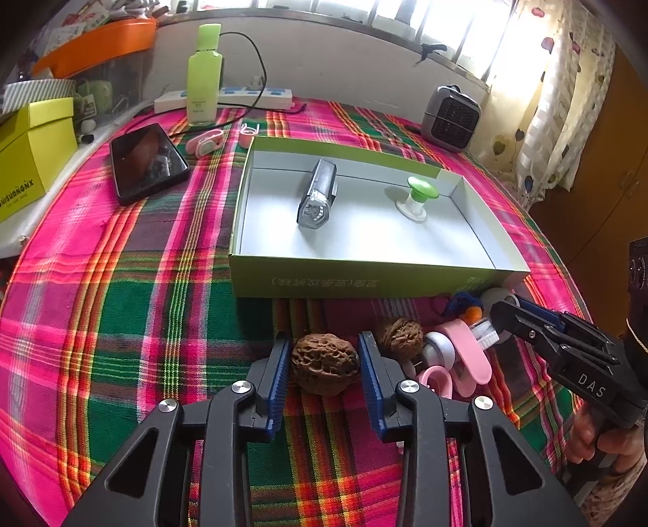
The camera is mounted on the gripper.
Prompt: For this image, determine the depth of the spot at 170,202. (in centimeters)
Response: 17.2

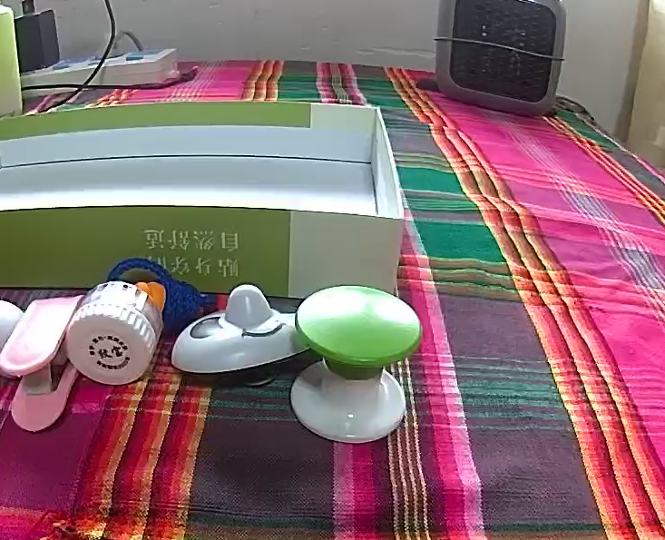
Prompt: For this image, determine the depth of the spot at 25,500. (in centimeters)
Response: 12.0

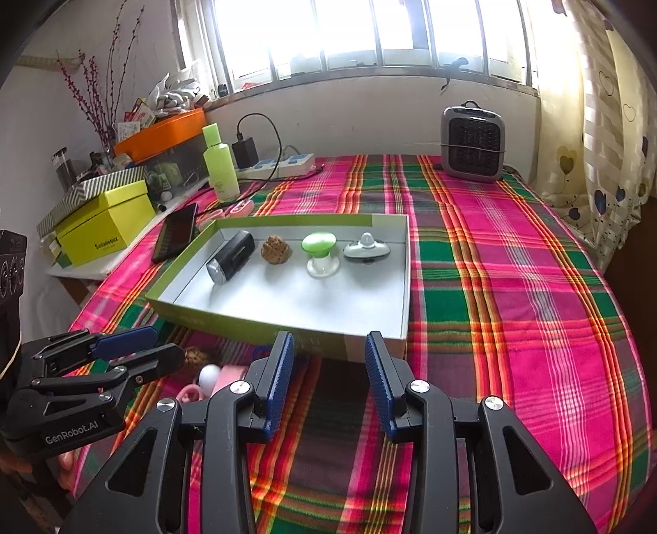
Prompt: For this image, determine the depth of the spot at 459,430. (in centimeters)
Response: 6.4

